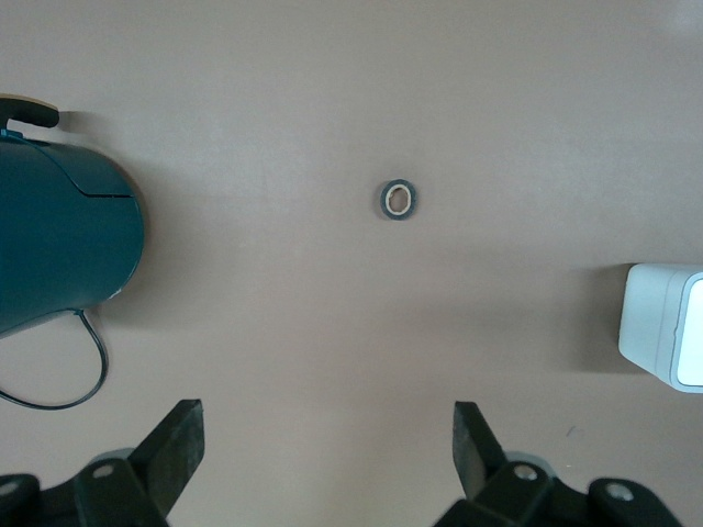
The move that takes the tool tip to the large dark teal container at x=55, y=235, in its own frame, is 11.6 inches left, 2.8 inches up and 10.7 inches forward.
